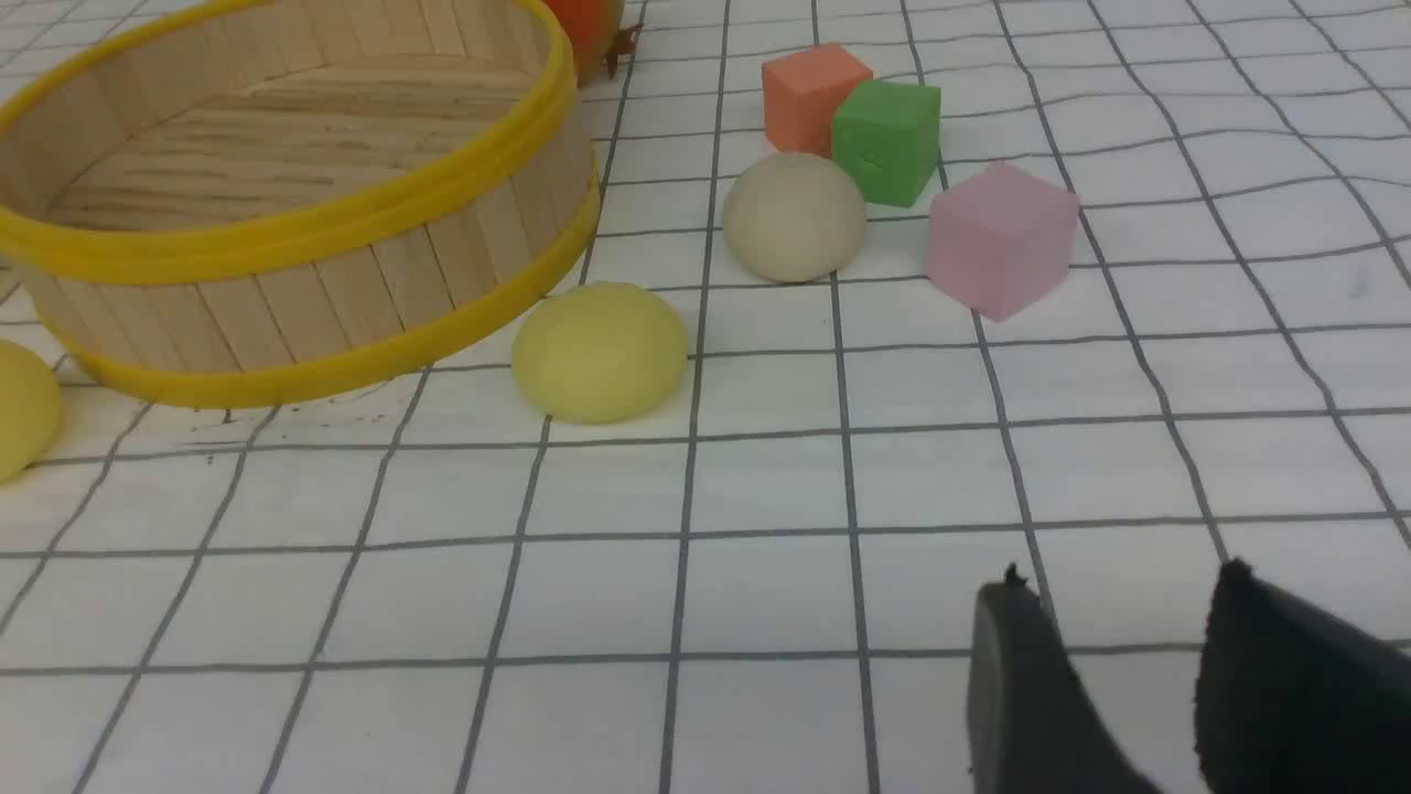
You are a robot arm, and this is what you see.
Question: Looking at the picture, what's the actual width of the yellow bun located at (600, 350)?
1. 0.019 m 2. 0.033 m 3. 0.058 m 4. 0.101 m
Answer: 3

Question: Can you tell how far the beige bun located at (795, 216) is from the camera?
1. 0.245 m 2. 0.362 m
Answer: 2

